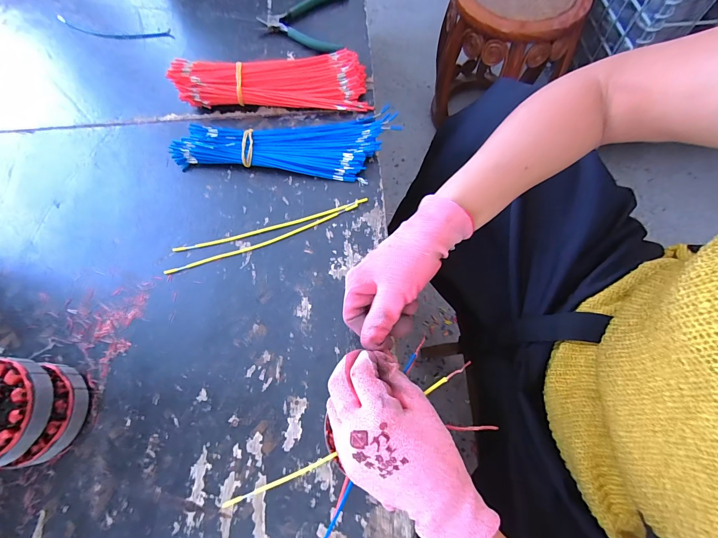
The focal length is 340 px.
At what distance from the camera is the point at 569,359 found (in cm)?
37.1

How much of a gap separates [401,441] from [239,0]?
2.183 feet

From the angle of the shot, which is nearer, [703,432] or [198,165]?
[703,432]

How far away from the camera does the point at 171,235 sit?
1.298ft

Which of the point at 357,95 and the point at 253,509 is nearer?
the point at 253,509

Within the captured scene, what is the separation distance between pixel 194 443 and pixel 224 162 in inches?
12.34

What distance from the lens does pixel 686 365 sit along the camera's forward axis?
23.1 cm

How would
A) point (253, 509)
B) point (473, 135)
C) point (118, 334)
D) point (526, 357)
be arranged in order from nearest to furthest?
1. point (253, 509)
2. point (118, 334)
3. point (526, 357)
4. point (473, 135)

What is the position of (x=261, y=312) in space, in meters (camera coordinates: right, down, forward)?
(-0.104, 0.047, 0.358)

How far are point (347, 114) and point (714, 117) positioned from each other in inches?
13.88

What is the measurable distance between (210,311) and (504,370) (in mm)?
396

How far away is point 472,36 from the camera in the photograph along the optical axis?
0.790m

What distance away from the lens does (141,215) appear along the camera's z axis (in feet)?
1.329

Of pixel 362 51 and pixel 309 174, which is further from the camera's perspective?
pixel 362 51

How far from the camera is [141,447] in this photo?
1.046 ft

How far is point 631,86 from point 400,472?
34.0 cm

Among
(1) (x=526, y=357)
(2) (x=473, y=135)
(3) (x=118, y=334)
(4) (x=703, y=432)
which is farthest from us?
(2) (x=473, y=135)

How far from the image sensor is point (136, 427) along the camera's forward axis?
12.77 inches

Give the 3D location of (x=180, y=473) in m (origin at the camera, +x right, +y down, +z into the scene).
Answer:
(-0.164, 0.188, 0.309)

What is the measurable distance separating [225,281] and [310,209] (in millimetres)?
127

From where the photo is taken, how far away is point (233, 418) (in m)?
0.323

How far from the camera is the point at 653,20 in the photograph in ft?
2.194

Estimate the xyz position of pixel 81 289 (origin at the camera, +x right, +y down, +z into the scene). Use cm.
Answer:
(-30.8, 2.2, 37.5)
